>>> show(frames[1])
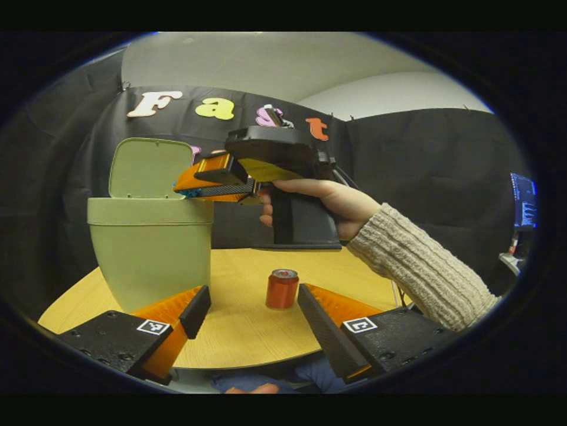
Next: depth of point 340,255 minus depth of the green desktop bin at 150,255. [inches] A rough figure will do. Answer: ~27 inches
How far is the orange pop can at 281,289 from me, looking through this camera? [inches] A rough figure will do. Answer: ~13 inches
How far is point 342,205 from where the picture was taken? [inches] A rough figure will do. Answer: ~8 inches
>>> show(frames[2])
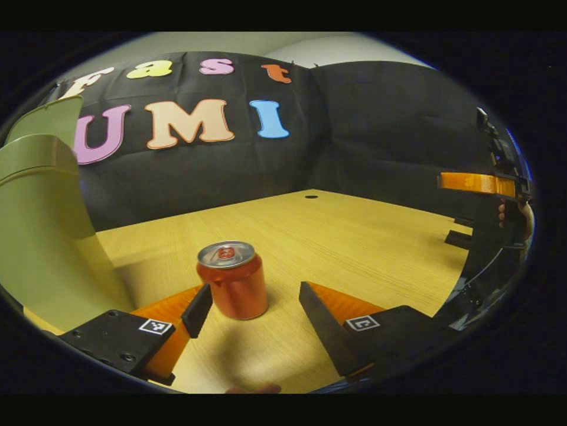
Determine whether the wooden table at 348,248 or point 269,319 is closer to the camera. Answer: point 269,319
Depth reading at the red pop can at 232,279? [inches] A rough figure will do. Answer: ~6 inches
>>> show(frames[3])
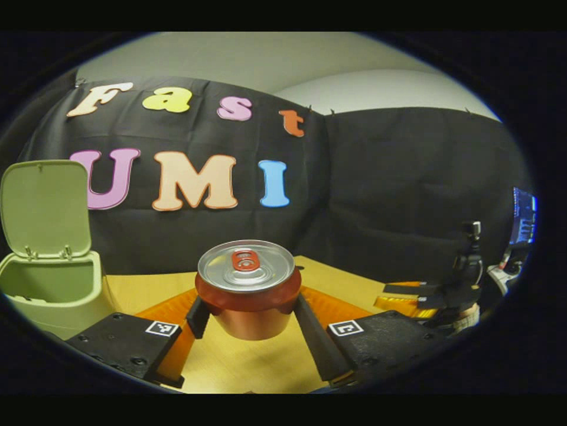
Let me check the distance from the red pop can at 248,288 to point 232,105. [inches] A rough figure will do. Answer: ~37 inches
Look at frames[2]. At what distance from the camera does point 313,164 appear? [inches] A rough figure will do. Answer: ~36 inches
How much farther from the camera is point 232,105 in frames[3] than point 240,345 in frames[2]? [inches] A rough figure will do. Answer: 23 inches
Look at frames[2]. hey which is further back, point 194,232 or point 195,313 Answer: point 194,232
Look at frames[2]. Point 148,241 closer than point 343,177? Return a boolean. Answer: true
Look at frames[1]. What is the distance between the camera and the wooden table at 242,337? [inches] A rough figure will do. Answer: ~10 inches
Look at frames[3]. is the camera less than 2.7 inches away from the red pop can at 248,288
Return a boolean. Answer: false
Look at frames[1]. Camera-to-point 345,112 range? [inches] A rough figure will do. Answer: ~63 inches
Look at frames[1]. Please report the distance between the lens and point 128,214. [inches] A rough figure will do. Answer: ~7 inches
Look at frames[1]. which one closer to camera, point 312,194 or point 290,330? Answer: point 312,194
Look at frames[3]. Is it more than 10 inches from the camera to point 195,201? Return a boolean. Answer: true
